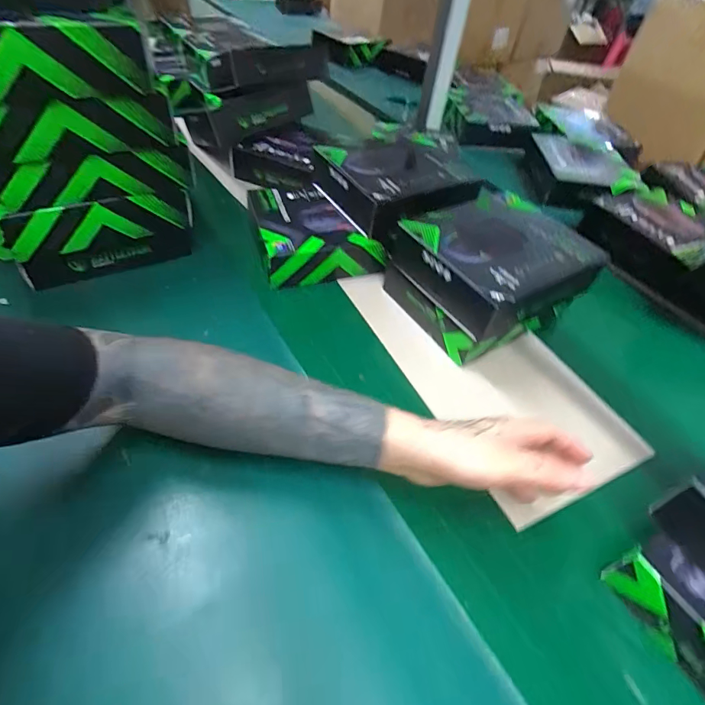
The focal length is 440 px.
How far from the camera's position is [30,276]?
47.5 cm

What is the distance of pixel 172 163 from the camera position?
0.46m

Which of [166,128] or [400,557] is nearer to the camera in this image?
[400,557]

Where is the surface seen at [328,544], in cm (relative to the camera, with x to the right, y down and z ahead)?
(-2.0, 15.2, 35.1)

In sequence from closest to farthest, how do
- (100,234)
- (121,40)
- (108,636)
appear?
(108,636), (121,40), (100,234)

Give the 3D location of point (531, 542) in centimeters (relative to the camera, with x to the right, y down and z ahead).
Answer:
(15.9, 16.9, 39.6)

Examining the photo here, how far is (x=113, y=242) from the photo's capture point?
0.50 m

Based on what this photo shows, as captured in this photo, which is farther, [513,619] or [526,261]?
[526,261]

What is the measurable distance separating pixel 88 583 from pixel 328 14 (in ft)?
6.03

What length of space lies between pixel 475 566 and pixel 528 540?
53mm

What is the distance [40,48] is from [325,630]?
1.608 feet

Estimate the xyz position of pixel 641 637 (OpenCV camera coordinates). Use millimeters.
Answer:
(226, 223, 351)

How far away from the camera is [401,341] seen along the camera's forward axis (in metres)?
0.53

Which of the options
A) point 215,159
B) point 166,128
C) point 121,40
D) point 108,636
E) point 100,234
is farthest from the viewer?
point 215,159

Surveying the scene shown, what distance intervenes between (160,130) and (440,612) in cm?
49.6

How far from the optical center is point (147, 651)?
30.7cm

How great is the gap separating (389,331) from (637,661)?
372 mm

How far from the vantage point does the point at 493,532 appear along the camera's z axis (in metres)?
0.40

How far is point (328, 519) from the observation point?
0.36 metres

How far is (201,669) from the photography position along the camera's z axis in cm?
31.0

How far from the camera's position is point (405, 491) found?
41.5cm

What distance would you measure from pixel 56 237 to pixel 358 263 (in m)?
0.34
